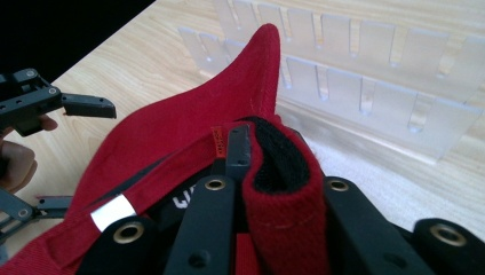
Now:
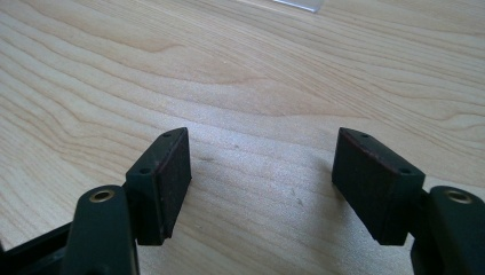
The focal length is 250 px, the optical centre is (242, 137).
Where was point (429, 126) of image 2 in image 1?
out of view
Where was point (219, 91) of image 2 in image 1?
hidden
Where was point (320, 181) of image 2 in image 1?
out of view
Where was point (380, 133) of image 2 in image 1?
out of view
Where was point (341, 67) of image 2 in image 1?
[463, 216]
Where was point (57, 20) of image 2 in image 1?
hidden
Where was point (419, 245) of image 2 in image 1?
on the gripper
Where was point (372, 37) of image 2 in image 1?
out of view
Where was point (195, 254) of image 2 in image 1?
out of view
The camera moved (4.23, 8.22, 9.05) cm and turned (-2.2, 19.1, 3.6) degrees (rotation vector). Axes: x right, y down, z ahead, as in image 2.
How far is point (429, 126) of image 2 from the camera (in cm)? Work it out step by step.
In image 1: out of view, so can't triangulate
Estimated depth ≈ 12.3 cm
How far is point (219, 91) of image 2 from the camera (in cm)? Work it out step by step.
In image 1: hidden, so can't triangulate
Estimated depth ≈ 13.2 cm
